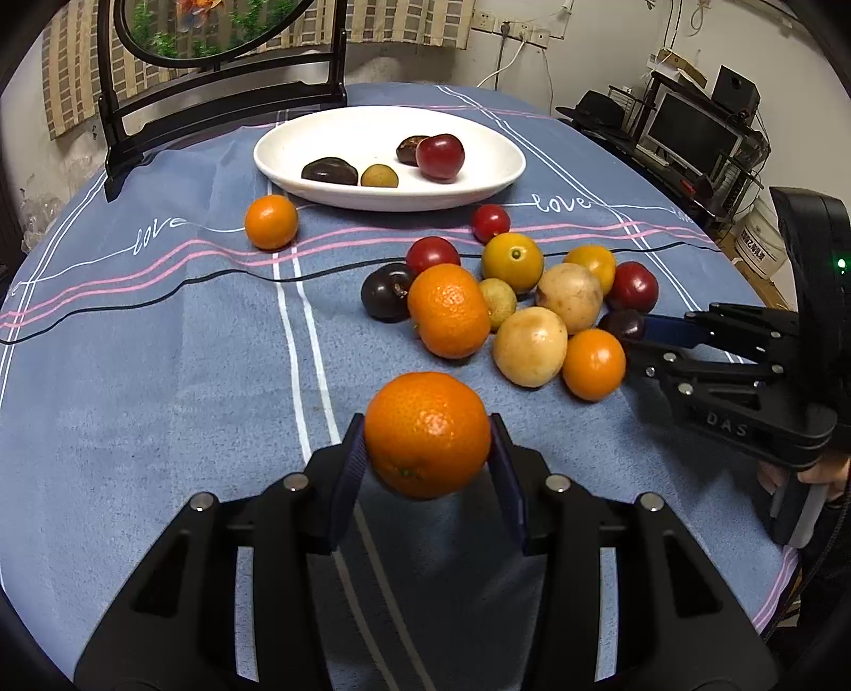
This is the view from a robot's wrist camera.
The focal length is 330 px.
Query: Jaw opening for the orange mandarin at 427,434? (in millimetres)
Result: 41 millimetres.
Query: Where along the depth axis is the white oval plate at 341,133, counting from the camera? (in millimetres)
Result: 312 millimetres.
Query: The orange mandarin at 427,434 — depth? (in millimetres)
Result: 94 millimetres.
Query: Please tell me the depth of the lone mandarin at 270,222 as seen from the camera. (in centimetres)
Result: 18.1 centimetres.
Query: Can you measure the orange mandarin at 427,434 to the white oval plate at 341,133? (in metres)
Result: 0.354 metres.
